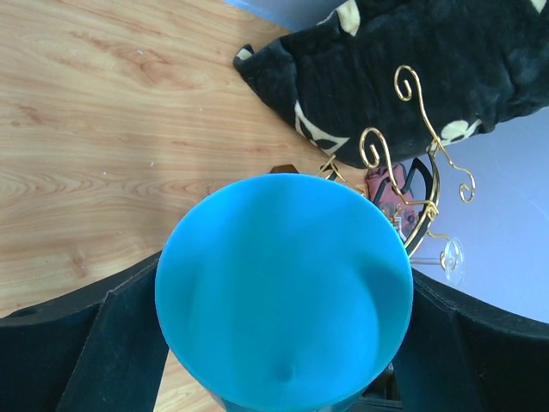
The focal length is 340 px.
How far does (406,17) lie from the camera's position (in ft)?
1.572

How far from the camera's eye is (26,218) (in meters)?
0.372

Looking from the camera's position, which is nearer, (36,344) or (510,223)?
(36,344)

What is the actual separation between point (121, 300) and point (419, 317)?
8.1 centimetres

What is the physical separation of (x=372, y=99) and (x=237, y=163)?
0.242 metres

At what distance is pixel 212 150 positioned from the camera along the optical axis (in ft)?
1.790

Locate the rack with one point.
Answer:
(412,172)

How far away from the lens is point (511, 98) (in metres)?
0.493

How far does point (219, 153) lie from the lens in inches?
21.76

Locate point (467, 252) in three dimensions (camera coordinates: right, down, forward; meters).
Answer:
(0.496, 0.119, 0.848)

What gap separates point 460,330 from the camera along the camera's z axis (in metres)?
0.072

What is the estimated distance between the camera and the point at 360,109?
54.4 centimetres

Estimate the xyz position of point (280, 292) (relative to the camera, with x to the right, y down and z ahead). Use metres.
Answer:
(0.002, 0.023, 0.090)

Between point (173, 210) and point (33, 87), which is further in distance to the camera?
point (173, 210)

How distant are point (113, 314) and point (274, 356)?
4.1cm

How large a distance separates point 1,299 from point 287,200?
397 millimetres

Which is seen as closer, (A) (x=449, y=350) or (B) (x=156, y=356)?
(A) (x=449, y=350)

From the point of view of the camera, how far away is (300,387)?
80 millimetres
